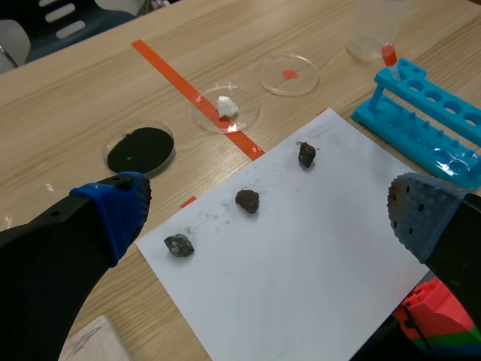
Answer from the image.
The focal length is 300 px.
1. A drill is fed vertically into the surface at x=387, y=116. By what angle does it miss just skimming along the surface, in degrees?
88
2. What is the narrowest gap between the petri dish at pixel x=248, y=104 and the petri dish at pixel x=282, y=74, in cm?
2.6
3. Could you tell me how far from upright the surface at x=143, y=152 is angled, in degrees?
88
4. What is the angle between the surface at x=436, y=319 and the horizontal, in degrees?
84
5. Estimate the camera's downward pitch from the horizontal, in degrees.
57
